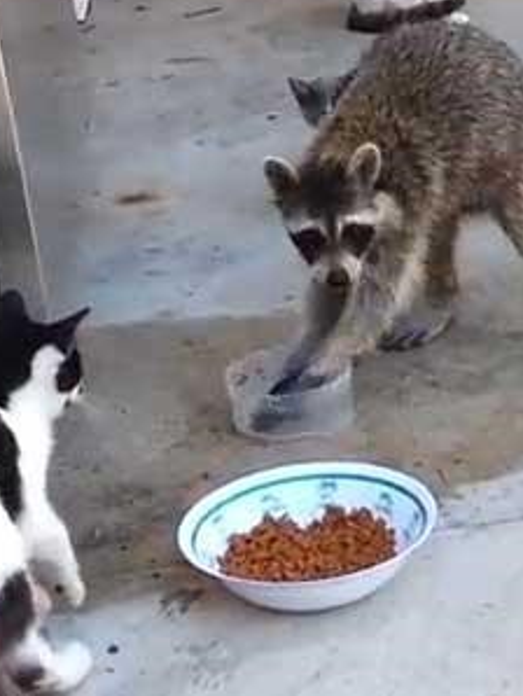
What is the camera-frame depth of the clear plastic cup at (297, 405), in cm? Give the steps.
Edges: (225, 391), (353, 391)
Physical size parallel to the image plane ≈ 19.2 cm
Size in pixels = 353 − 225 = 128 px
Focal length ≈ 1850 px
Depth = focal length × physical size / size in pixels = 1850 × 19.2 / 128 = 277.5 cm
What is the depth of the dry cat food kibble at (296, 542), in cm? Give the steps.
Edges: (219, 558), (395, 533)
Physical size parallel to the image plane ≈ 23.6 cm
Size in pixels = √((395 − 219)² + (558 − 533)²) = 178 px
Depth = focal length × physical size / size in pixels = 1850 × 23.6 / 178 = 245.3 cm
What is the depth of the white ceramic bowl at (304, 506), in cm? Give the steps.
Edges: (177, 527), (436, 526)
Physical size parallel to the image plane ≈ 35.4 cm
Size in pixels = √((436 − 177)² + (527 − 526)²) = 259 px
Depth = focal length × physical size / size in pixels = 1850 × 35.4 / 259 = 252.9 cm
